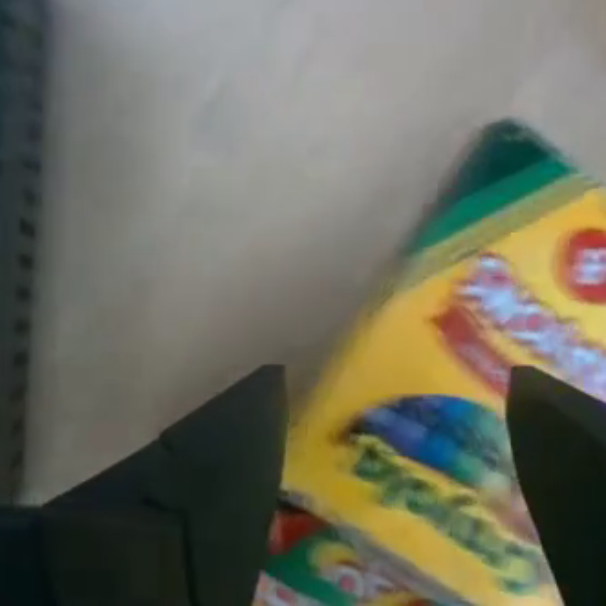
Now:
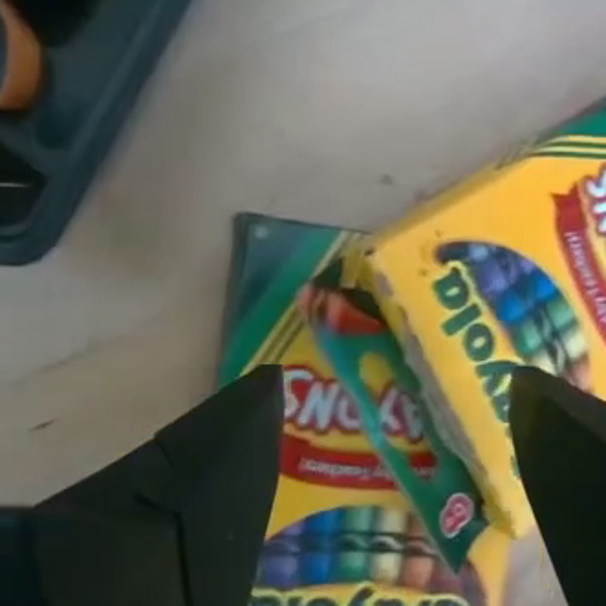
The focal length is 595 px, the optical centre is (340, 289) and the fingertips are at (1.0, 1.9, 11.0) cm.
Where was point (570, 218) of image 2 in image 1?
[457, 332]
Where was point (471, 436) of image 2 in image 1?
[449, 584]
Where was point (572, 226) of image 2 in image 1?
[462, 338]
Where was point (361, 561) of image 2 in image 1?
out of view
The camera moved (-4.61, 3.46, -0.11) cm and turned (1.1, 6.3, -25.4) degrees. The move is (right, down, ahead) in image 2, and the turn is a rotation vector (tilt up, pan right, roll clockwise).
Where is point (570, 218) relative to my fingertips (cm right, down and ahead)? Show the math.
Match in image 1: (457, 332)
Lens distortion: small
With the camera's turn undone = (457, 332) rotated by (-1.1, -6.3, 25.4) degrees = (361, 374)
Parallax in x = 361 − 570 = -209 px
Pixels from centre = 361 − 340 = 21 px
Depth = (focal length × move right − pixels from centre × move ahead) / parallax = (595 × (-4.61) − 21 × (-0.11)) / (-209) = (-2742.95 − (-2.31)) / (-209) = -2740.64 / (-209) = 13.1 cm
Right of the camera = (x − centre x) × depth / focal length = (570 − 340) × 13.1 / 595 = 5.1 cm
Down from the camera = (y − centre y) × depth / focal length = (218 − 289) × 13.1 / 595 = -1.6 cm
Offset = (right, down, depth) − fingertips = (5.1, -1.6, 13.1) − (1.0, 1.9, 11.0) = (4.1, -3.5, 2.1) cm
Between the fingers? no
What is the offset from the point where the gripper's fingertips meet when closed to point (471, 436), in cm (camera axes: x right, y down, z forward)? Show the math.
Match in image 1: (449, 584)
Lens distortion: small
With the camera's turn undone = (449, 584) rotated by (-1.1, -6.3, 25.4) degrees = (245, 602)
Parallax in x = 245 − 471 = -226 px
Pixels from centre = 245 − 340 = -95 px
Depth = (focal length × move right − pixels from centre × move ahead) / parallax = (595 × (-4.61) − (-95) × (-0.11)) / (-226) = (-2742.95 − 10.45) / (-226) = -2753.4 / (-226) = 12.2 cm
Right of the camera = (x − centre x) × depth / focal length = (471 − 340) × 12.2 / 595 = 2.7 cm
Down from the camera = (y − centre y) × depth / focal length = (436 − 289) × 12.2 / 595 = 3.0 cm
Offset = (right, down, depth) − fingertips = (2.7, 3.0, 12.2) − (1.0, 1.9, 11.0) = (1.7, 1.1, 1.2) cm
Between the fingers? maybe
